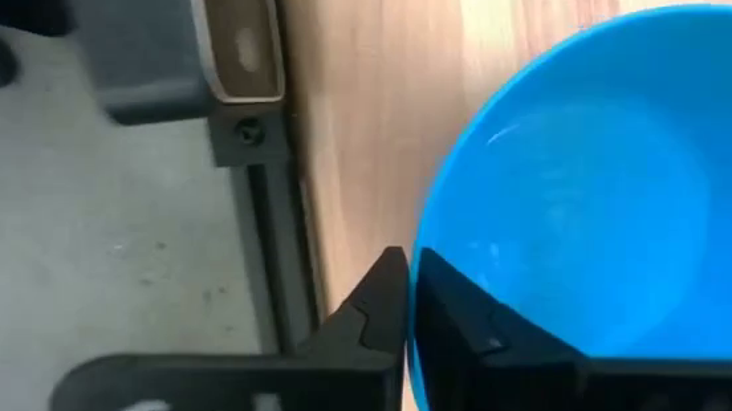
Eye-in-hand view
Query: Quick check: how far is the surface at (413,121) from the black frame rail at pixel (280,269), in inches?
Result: approx. 2.6 inches
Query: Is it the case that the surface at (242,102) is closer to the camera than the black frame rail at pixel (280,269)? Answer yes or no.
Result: yes
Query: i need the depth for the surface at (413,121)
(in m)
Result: approx. 0.134 metres
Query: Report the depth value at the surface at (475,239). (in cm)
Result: approx. 13.4 centimetres
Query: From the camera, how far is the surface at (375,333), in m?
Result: approx. 0.063 metres
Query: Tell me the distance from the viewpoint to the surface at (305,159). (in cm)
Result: approx. 13.9 centimetres
